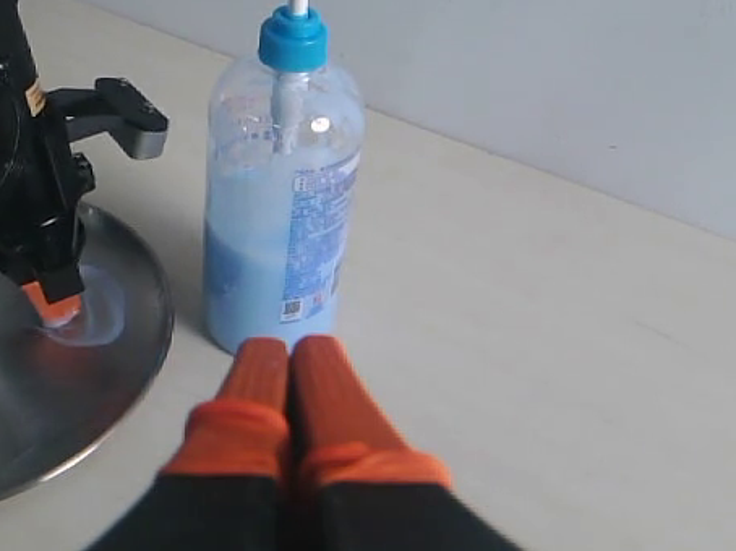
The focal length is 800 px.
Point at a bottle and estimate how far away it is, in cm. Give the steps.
Pixel: (287, 111)
Edges: (210, 137), (362, 140)
Apparent size = sqrt((362 - 210)^2 + (140 - 137)^2) = 152 px
True size ≈ 8.2 cm
Distance = focal length * true size / apparent size = 800 * 8.2 / 152 = 43.2 cm
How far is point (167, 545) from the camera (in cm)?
6.8
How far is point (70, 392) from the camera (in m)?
0.47
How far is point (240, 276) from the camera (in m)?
0.46
